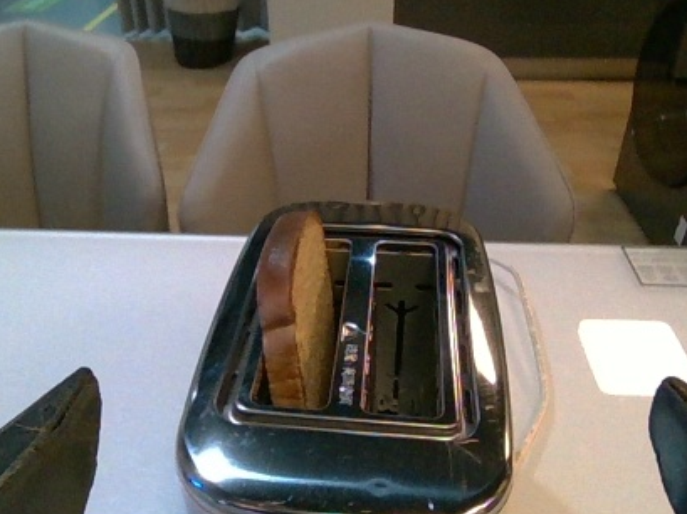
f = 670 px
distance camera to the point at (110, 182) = 36.3 in
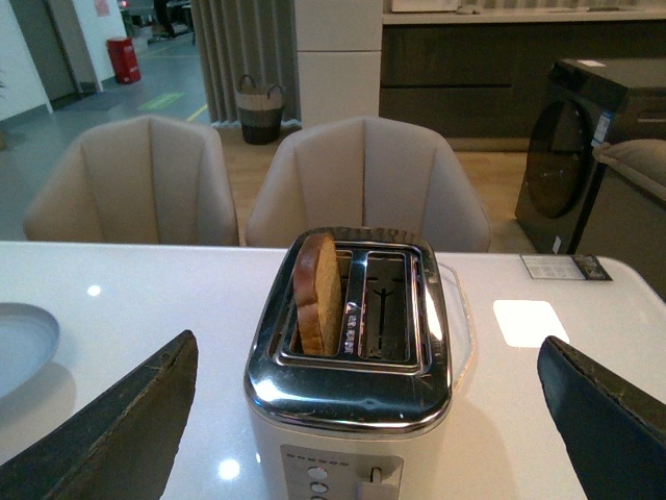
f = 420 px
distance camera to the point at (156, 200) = 39.1 in
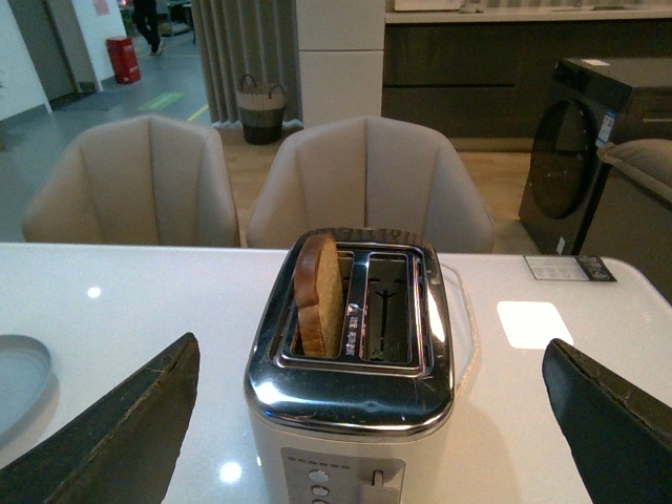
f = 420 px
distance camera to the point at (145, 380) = 3.2 in
